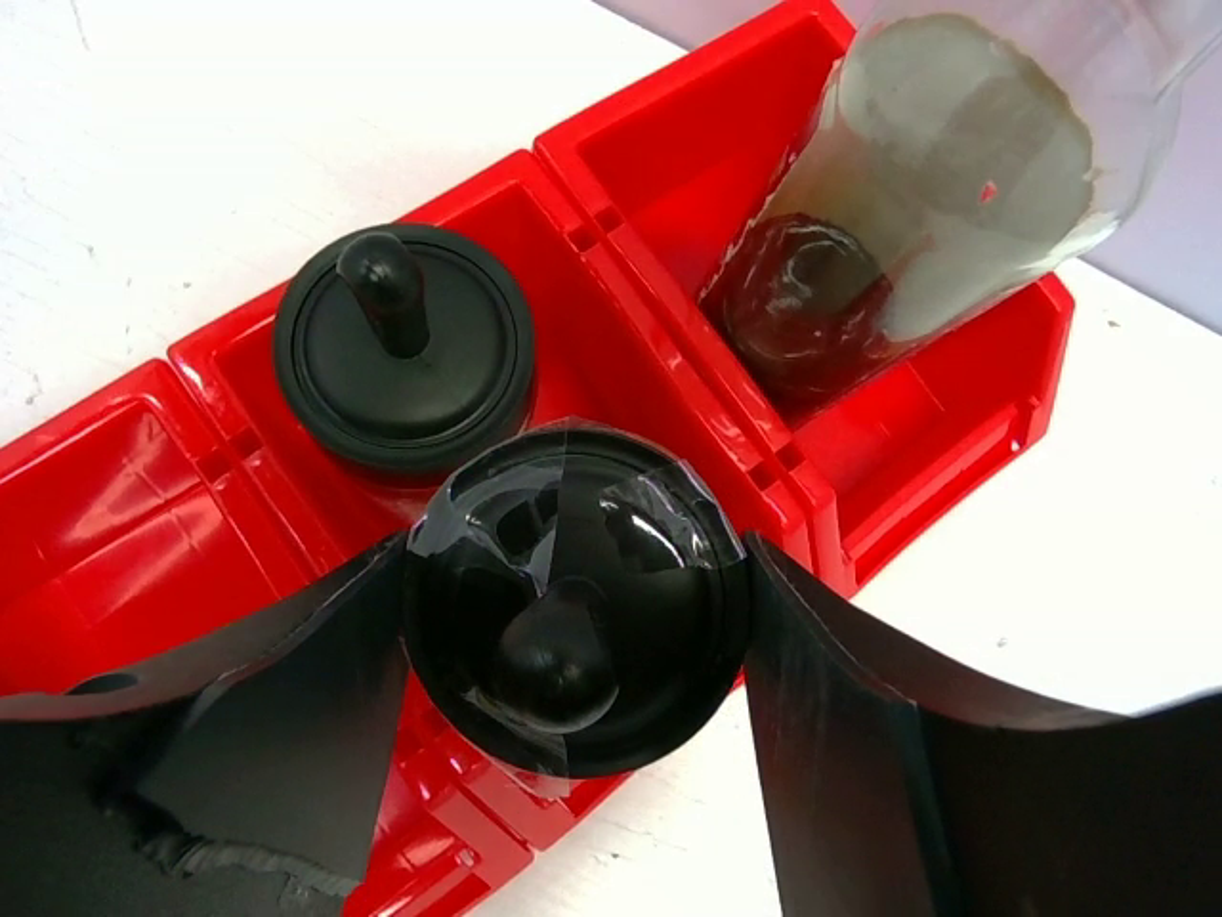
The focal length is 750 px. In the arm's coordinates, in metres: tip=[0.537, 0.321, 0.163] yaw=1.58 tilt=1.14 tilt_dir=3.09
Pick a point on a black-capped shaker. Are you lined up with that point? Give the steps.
Black-capped shaker: at (573, 621)
Spot straight below the gripper: (579, 553)
Error right in the image ≈ -0.004 m
Error up in the image ≈ -0.015 m
Image right, in the arm's axes = (cos(yaw), sin(yaw)) = (cos(1.58), sin(1.58)) = (-0.009, 1.000)
Image up, in the arm's axes = (-sin(yaw), cos(yaw)) = (-1.000, -0.009)
Move = error right × image right + error up × image up = -0.004 × (-0.009, 1.000) + (-0.015) × (-1.000, -0.009) = (0.015, -0.004) m
Goal = tip + move = (0.537, 0.321) + (0.015, -0.004) = (0.552, 0.317) m
Distance to move = √(0.015² + (-0.004)²) = 0.016 m
Lined up (within 0.02 m)? 0.016 < 0.02, so yes
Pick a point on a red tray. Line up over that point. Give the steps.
Red tray: at (115, 478)
Spot straight below the gripper: (579, 553)
Error right in the image ≈ -0.131 m
Error up in the image ≈ 0.029 m
Image right, in the arm's axes = (cos(yaw), sin(yaw)) = (cos(1.58), sin(1.58)) = (-0.009, 1.000)
Image up, in the arm's axes = (-sin(yaw), cos(yaw)) = (-1.000, -0.009)
Move = error right × image right + error up × image up = -0.131 × (-0.009, 1.000) + 0.029 × (-1.000, -0.009) = (-0.028, -0.131) m
Goal = tip + move = (0.537, 0.321) + (-0.028, -0.131) = (0.509, 0.190) m
Distance to move = √((-0.028)² + (-0.131)²) = 0.134 m
Lined up already (within 0.02 m)? 0.134 ≥ 0.02, so no
